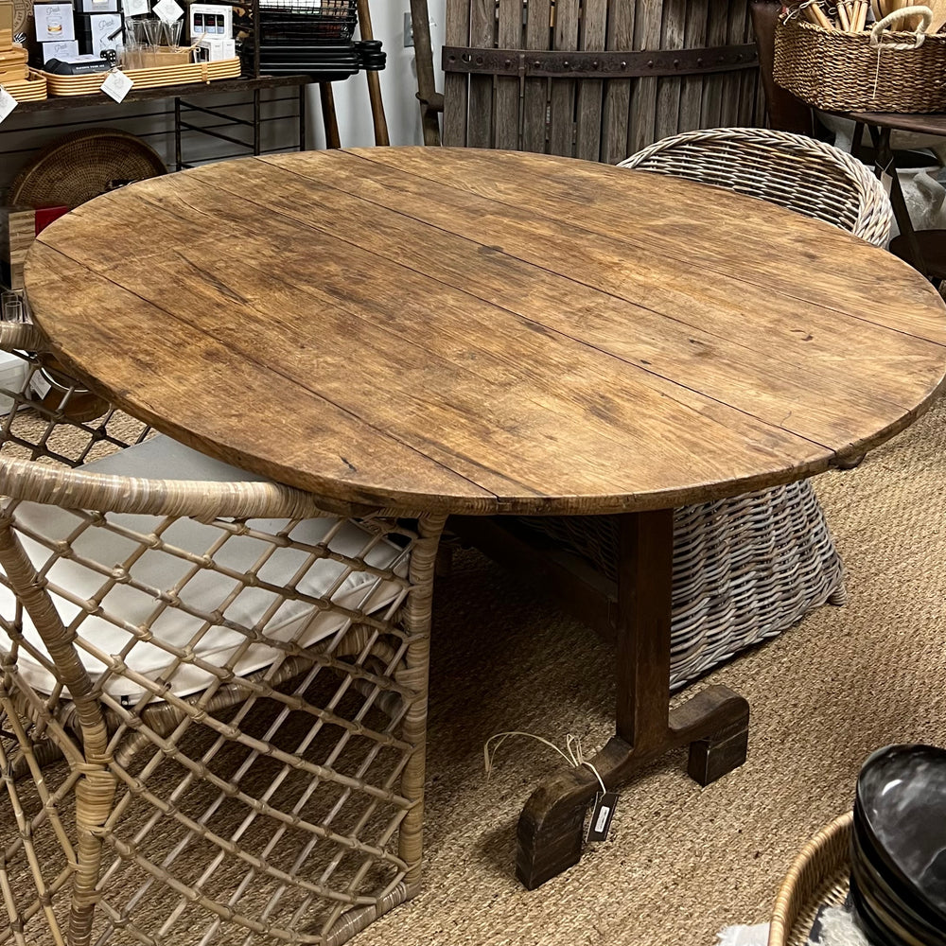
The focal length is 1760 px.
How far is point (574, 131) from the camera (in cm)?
405.8
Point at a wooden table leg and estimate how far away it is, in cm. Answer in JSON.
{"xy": [635, 709], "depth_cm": 238.5}
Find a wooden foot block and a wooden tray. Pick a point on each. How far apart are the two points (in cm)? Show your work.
Wooden foot block: at (548, 847), depth ≈ 232.2 cm
Wooden tray: at (145, 78), depth ≈ 355.7 cm
Offset in the image plane ≈ 150.3 cm
Depth offset = 355.7 - 232.2 = 123.5 cm
Distance = sqrt(offset in the image plane^2 + depth offset^2) = sqrt(150.3^2 + 123.5^2) = 194.5 cm
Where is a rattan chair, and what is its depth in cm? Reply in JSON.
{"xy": [766, 526], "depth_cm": 272.3}
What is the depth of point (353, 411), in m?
2.021
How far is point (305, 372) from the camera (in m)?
2.105
